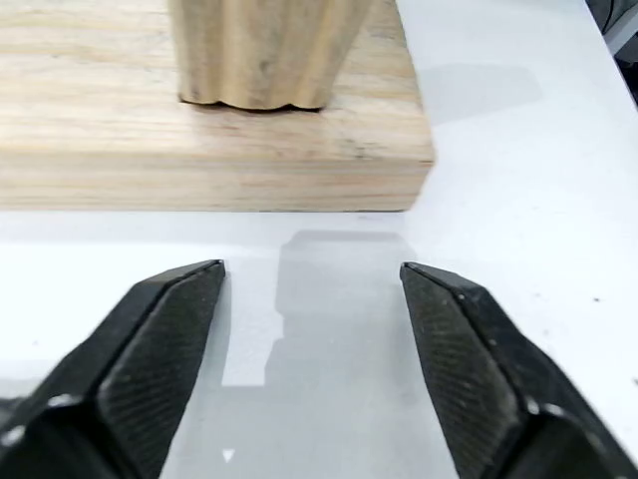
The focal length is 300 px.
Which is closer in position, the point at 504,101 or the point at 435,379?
the point at 435,379

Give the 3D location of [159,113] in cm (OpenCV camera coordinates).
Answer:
(-4.6, -4.1, 8.6)

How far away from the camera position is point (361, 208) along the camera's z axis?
0.11m

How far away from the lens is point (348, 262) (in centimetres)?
10.9

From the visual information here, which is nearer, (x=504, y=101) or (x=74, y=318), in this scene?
(x=74, y=318)

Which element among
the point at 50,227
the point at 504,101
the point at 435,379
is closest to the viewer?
the point at 435,379

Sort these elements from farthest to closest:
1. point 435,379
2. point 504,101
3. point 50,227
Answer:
point 504,101
point 50,227
point 435,379

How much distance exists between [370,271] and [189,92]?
0.257ft

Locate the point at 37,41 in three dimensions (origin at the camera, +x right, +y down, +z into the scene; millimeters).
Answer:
(-89, -67, 92)

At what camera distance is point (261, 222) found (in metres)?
0.11

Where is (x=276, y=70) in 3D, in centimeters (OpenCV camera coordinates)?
(-1.1, -4.7, 7.7)

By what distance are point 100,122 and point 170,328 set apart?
6.1 cm

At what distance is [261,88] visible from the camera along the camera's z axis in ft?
0.26

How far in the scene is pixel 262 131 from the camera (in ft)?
0.29

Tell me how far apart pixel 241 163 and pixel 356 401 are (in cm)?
8.0

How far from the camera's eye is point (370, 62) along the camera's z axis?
0.340 feet

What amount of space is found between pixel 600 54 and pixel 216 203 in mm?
227

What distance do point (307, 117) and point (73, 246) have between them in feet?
0.29

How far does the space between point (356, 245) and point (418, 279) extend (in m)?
0.03

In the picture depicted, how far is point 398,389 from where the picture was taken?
3.75 inches

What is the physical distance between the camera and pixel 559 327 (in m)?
0.11

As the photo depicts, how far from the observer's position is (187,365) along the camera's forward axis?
2.96 inches

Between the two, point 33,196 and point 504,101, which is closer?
point 33,196
